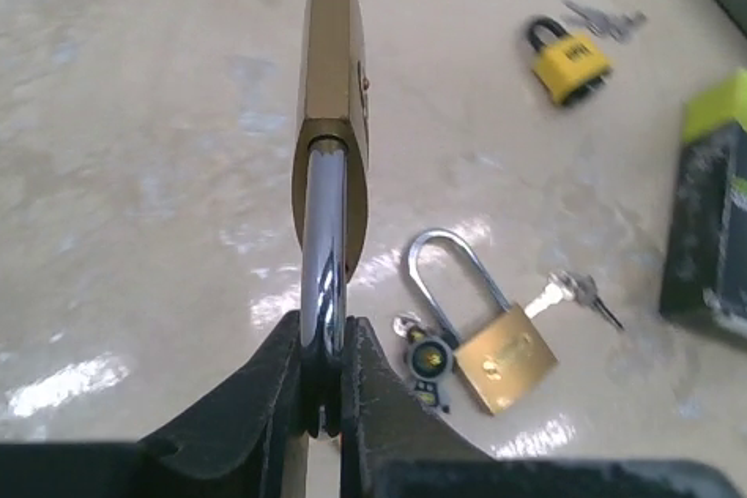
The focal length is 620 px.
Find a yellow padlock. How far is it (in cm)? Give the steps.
Location: (569, 66)
Opposite edges: (535, 73), (590, 39)
Span in pixels = sqrt((590 - 535)^2 + (73 - 39)^2) = 65 px
Actual span: about 4.6 cm
Distance = focal length * actual span / span in pixels = 620 * 4.6 / 65 = 43.9 cm
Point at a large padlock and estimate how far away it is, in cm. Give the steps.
Location: (503, 360)
Opposite edges: (420, 236), (527, 392)
Span in pixels = sqrt((527 - 420)^2 + (392 - 236)^2) = 189 px
Actual span: about 11.5 cm
Distance = focal length * actual span / span in pixels = 620 * 11.5 / 189 = 37.7 cm
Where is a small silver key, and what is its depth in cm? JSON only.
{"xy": [577, 287], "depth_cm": 41.3}
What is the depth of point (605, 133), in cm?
45.4
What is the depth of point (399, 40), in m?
0.430
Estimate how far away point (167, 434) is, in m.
0.079
